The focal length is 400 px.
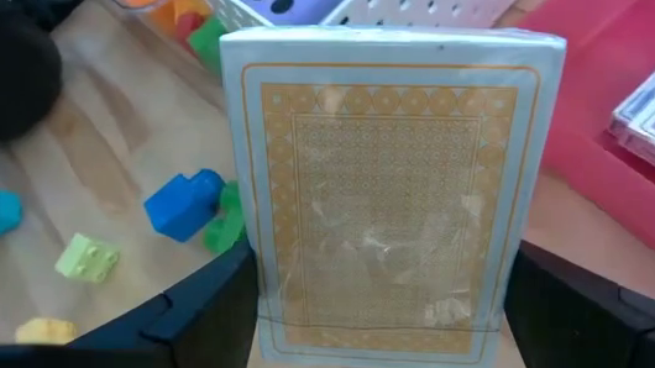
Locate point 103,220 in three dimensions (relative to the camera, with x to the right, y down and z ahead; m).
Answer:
(-0.203, 0.033, 0.376)

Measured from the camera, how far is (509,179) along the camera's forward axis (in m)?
0.083

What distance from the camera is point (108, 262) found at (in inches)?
13.51

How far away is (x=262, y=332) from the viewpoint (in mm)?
109

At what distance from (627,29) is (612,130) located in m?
0.091

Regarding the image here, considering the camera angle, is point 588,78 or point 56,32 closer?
point 588,78

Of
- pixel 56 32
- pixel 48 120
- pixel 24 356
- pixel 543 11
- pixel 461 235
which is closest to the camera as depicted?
pixel 24 356

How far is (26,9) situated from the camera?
0.449 metres

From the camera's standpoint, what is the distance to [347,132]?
8.3 centimetres

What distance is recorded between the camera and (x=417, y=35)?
0.075 metres

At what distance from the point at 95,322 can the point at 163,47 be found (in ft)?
0.937

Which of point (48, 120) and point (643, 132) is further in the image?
point (48, 120)

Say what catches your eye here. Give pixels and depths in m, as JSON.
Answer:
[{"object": "orange-backed card pack", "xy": [382, 194], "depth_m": 0.088}]

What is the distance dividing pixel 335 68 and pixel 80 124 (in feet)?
1.489

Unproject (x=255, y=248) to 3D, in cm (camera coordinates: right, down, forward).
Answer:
(-1.7, 1.6, 9.8)

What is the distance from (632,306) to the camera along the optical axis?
2.51 inches

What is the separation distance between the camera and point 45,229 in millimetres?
397

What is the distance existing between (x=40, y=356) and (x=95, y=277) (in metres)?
0.346
